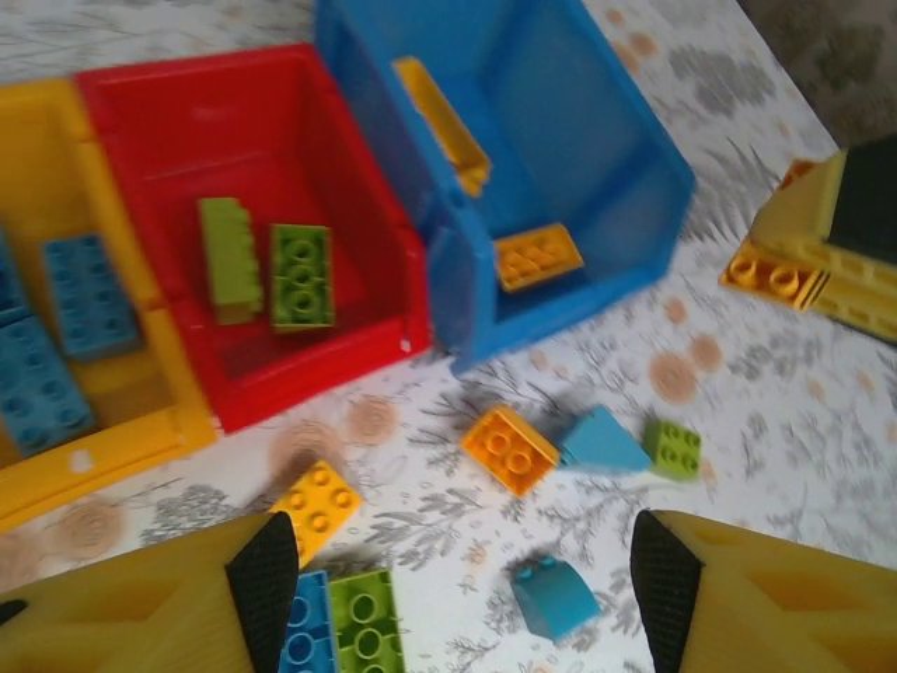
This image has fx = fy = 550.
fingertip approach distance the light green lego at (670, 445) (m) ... 0.218
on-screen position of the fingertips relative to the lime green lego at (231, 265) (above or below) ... below
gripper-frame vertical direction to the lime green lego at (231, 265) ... down
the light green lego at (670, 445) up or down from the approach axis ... down
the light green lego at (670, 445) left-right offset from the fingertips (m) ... 0.138 to the right
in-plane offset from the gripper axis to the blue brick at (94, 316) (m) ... 0.184 to the left / 0.038 down
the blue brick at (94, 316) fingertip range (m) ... 0.261
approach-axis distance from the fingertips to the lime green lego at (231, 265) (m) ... 0.208
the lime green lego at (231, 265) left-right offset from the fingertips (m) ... 0.121 to the left
